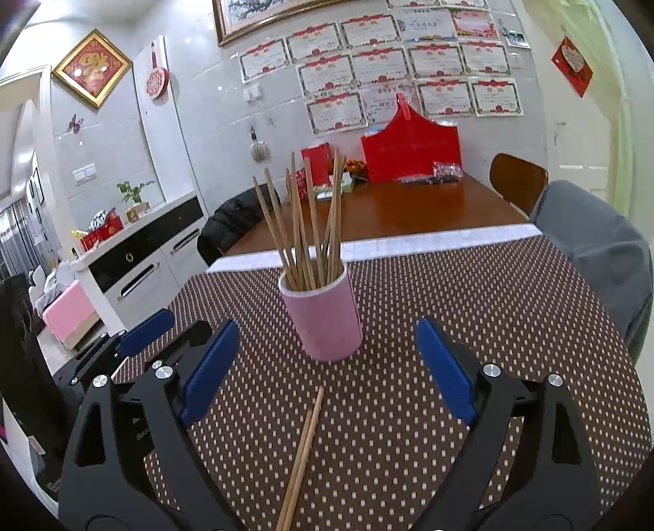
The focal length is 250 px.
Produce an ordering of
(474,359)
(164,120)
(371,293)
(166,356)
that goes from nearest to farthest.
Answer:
(474,359) → (166,356) → (371,293) → (164,120)

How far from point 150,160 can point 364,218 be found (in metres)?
1.61

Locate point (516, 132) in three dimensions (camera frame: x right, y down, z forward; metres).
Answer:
(0.959, -0.608, 0.918)

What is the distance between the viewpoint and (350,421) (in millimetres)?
218

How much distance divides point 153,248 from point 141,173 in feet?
2.08

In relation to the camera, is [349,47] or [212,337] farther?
[349,47]

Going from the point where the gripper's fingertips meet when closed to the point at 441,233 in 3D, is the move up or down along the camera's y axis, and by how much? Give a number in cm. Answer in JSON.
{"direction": "up", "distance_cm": 7.6}

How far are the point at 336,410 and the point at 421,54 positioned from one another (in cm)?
133.9

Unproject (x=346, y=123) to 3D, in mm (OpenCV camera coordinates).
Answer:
(87, -622, 1119)

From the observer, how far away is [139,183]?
1284mm

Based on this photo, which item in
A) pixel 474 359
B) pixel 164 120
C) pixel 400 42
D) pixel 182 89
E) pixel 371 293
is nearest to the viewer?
pixel 474 359

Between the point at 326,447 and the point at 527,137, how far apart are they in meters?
1.49

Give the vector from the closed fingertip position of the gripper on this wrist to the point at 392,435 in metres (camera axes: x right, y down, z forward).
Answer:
(0.060, 0.141, 0.062)

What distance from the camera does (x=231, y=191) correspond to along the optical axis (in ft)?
4.69

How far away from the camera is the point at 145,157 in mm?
1325

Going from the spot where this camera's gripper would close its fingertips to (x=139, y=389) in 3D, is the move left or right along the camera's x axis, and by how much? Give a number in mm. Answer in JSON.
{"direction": "left", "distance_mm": 61}

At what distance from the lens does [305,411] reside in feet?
0.78

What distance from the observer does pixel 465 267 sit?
1.276 ft

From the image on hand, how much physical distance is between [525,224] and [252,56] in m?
1.42

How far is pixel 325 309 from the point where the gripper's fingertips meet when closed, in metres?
0.13

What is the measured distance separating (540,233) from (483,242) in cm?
15.1

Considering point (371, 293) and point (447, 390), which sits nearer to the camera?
point (447, 390)

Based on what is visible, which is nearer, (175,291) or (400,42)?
(400,42)

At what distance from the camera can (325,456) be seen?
0.18 meters

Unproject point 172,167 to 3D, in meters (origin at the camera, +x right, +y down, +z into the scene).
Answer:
(-1.043, -0.563, 1.393)

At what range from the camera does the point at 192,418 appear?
0.06 meters

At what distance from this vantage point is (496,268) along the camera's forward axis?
36.2cm
